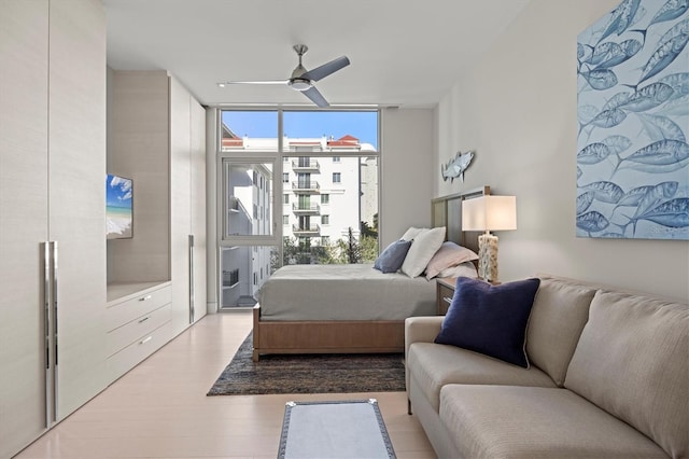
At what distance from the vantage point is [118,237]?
3613 millimetres

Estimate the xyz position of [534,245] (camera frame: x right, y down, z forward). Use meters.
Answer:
(1.30, 0.11, 2.72)

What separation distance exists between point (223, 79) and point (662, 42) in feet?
12.8

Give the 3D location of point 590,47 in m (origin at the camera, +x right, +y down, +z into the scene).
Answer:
(1.29, -0.95, 2.10)

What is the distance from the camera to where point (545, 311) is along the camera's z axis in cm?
189

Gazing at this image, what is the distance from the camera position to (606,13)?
2000mm

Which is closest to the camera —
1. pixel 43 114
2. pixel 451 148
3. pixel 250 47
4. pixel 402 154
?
pixel 43 114

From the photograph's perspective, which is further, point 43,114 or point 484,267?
point 484,267

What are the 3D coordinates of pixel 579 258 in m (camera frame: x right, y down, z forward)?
(1.31, 0.16, 2.23)

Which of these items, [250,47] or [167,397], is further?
[250,47]

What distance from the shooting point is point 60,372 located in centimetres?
232

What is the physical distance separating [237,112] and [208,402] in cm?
407

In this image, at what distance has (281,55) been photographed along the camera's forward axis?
3.77 metres

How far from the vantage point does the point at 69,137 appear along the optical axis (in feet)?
8.04

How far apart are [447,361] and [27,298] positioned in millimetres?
2170

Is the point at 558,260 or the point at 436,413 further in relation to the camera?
the point at 558,260

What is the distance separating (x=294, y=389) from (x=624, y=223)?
2210 mm

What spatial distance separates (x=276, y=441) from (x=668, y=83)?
2.43m

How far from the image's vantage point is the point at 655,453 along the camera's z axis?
3.74ft

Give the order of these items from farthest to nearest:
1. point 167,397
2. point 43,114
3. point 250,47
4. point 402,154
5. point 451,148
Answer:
point 402,154
point 451,148
point 250,47
point 167,397
point 43,114

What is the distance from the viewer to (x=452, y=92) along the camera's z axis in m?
4.65

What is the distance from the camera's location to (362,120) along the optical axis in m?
5.62

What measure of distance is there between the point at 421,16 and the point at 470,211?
61.0 inches
